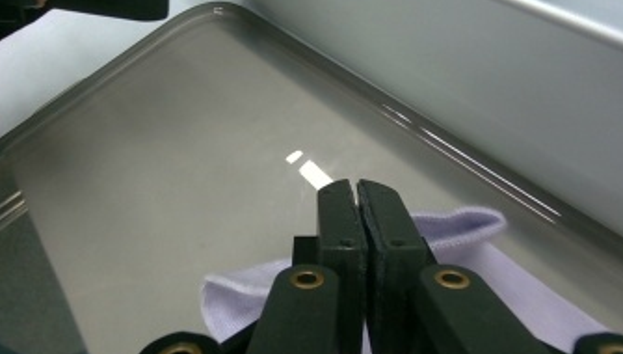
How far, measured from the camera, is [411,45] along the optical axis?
0.15m

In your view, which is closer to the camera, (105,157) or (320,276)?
(320,276)

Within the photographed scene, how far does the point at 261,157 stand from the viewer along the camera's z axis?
195 mm

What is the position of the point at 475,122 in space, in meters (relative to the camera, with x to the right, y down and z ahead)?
(0.063, -0.021, 0.156)

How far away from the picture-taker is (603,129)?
0.11 m

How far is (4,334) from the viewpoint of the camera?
170 mm

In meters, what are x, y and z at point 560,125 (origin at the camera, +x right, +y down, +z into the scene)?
(0.076, -0.016, 0.122)

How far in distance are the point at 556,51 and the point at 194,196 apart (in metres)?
0.15

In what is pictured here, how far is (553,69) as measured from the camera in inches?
4.37

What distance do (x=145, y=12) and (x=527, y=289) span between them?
6.92 inches

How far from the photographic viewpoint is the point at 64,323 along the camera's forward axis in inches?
6.58

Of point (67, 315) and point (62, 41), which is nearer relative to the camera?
point (67, 315)

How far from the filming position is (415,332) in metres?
0.07

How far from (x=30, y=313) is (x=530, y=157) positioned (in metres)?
0.21

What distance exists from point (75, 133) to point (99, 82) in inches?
1.57

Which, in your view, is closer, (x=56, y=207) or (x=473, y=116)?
(x=473, y=116)

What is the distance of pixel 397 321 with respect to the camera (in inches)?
2.95
